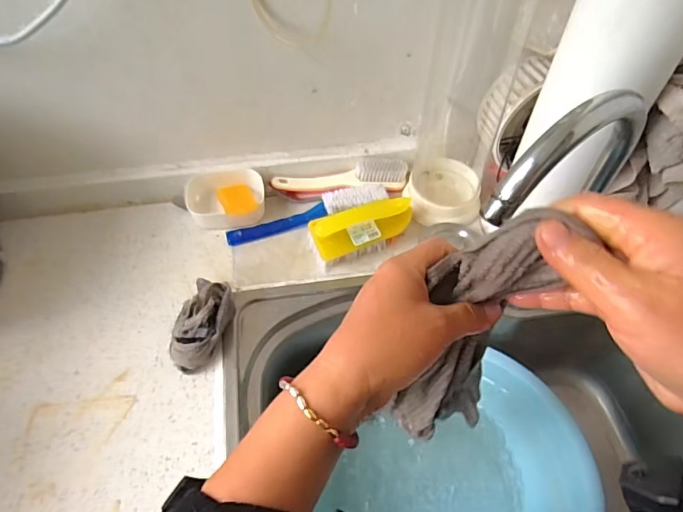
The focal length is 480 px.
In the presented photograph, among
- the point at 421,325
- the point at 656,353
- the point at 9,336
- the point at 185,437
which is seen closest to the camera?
the point at 656,353

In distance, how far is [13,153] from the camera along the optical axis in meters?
0.62

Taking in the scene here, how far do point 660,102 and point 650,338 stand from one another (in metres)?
0.39

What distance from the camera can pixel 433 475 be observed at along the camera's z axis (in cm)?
62.4

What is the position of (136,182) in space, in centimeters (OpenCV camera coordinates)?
(-29.8, -10.6, 69.5)

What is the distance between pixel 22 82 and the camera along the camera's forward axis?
0.55 metres

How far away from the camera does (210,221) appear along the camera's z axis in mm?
667

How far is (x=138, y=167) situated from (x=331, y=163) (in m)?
0.28

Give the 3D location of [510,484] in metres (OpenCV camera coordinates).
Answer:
(0.217, 0.294, 0.620)

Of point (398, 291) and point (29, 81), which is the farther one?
point (29, 81)

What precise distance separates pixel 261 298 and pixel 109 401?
20.2 centimetres

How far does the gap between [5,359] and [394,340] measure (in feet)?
1.71

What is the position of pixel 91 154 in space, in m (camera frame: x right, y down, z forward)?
(-0.341, -0.137, 0.652)

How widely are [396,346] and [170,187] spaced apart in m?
0.55

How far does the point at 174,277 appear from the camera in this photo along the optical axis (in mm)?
631

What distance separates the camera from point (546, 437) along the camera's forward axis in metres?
0.59

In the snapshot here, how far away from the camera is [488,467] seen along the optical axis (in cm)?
63.3

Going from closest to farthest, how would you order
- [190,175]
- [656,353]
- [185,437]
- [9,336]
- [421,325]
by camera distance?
[656,353] → [421,325] → [185,437] → [9,336] → [190,175]

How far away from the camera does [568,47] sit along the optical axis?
1.569 feet

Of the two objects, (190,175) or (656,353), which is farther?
(190,175)

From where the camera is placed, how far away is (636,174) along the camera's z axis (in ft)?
1.81

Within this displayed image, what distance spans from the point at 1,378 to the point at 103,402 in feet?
0.41
